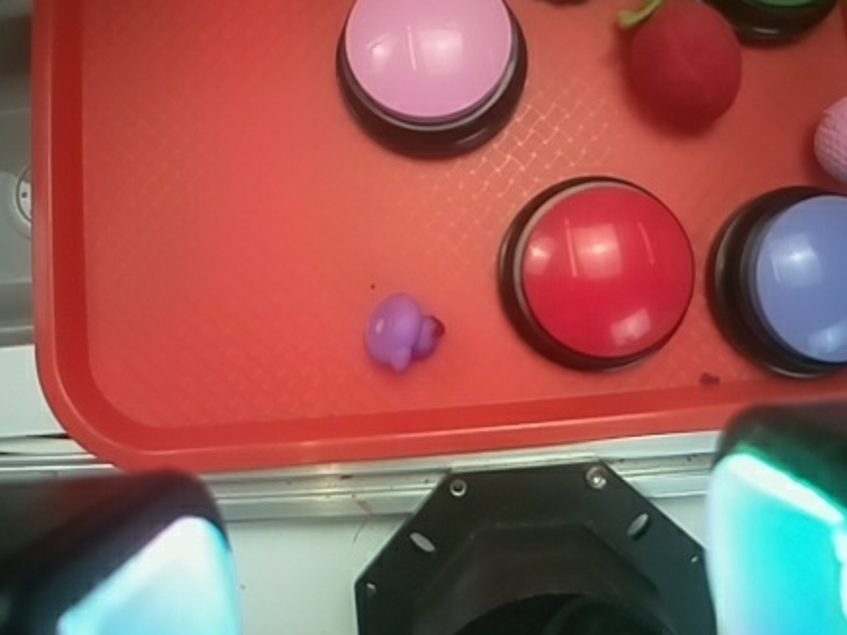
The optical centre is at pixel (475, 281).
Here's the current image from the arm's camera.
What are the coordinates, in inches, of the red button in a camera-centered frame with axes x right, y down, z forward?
(2.0, -0.1, 10.4)
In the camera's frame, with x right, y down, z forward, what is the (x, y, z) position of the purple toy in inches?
(-1.3, 0.8, 10.5)
